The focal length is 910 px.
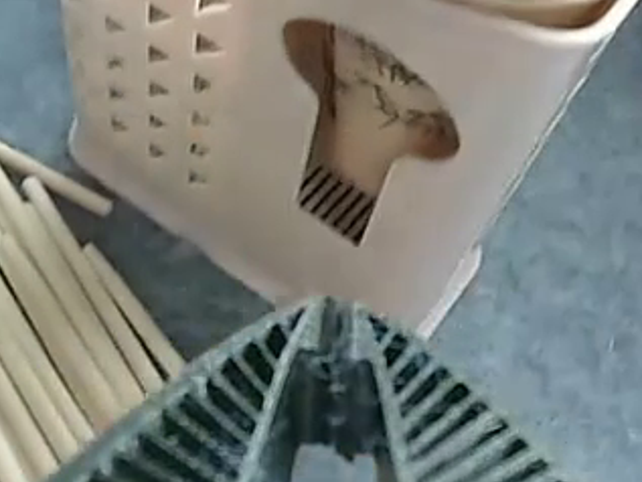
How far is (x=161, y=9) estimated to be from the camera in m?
0.229

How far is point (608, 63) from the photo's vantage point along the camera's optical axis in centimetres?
39.5

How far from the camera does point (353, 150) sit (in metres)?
0.232

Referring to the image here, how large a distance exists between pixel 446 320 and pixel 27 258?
13.6 centimetres

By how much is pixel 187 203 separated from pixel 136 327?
1.63 inches

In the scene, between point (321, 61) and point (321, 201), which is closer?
point (321, 61)

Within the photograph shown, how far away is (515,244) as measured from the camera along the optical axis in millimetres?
332

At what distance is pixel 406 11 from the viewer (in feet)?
0.574

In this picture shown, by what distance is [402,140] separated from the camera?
0.214m

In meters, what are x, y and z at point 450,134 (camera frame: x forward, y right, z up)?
(0.203, 0.029, 0.024)

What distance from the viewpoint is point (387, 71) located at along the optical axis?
0.198m

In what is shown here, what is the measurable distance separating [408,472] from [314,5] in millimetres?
122

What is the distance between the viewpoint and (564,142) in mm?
365

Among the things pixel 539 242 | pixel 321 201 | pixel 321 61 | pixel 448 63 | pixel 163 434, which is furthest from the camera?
pixel 539 242

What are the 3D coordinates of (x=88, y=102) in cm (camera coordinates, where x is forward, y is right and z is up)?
(29.3, -7.3, 4.4)

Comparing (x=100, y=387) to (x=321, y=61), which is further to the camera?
(x=100, y=387)

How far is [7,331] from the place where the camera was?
0.274 m

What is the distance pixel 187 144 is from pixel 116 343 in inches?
2.51

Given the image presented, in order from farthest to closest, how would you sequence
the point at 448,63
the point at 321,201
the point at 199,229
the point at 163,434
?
1. the point at 199,229
2. the point at 321,201
3. the point at 448,63
4. the point at 163,434

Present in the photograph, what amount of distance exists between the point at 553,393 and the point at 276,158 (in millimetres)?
128

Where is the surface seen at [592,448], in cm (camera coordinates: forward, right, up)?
(29.4, 8.7, -6.6)

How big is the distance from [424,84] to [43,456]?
146 millimetres

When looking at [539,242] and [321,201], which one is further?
[539,242]
